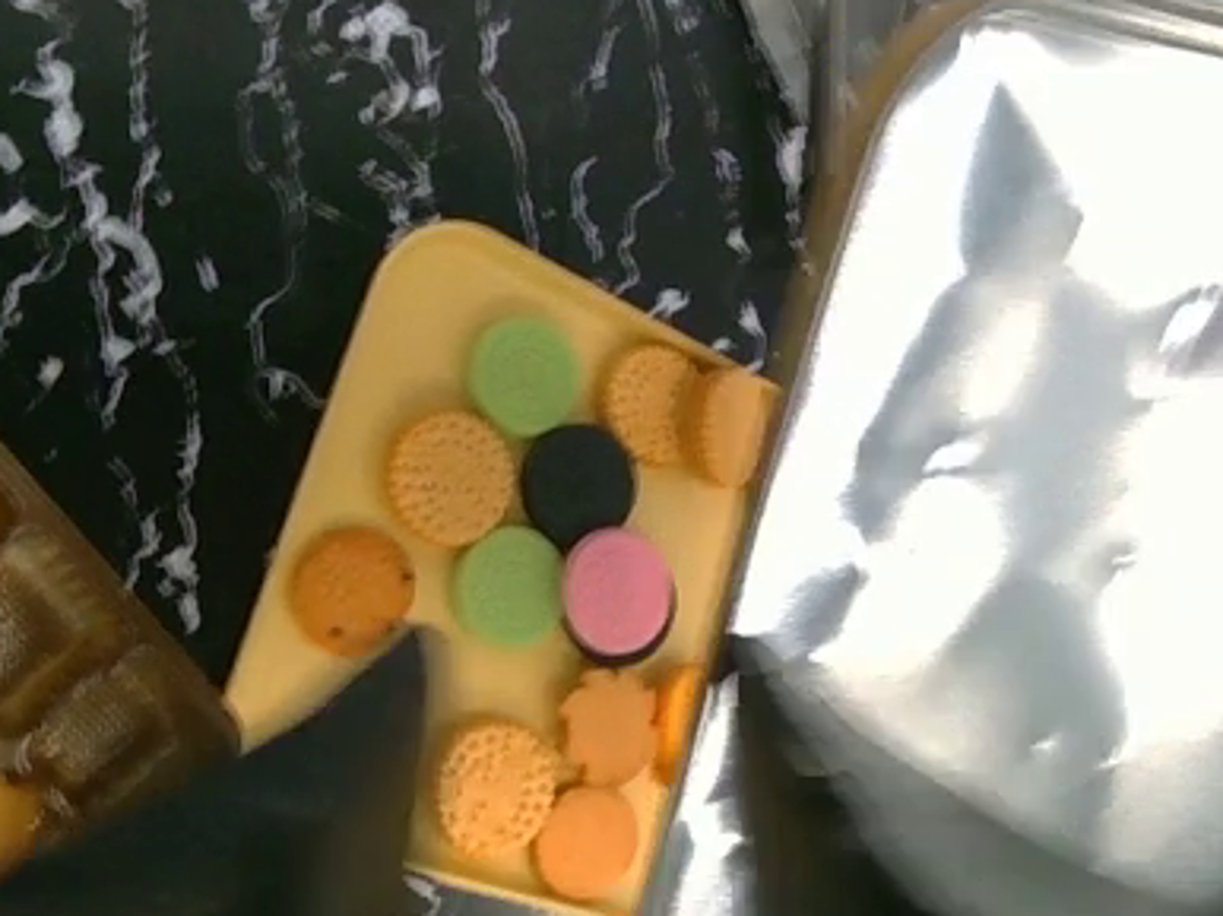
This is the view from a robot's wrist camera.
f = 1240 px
Query: In this photo, would you say the orange cookie near (448, 461) is down or up from the yellow tray near (454, 274)?
Result: Down
Query: Fingers open to 0.1 m. Is the orange cookie near (448, 461) too wide for them? Reply YES or NO.
Result: NO
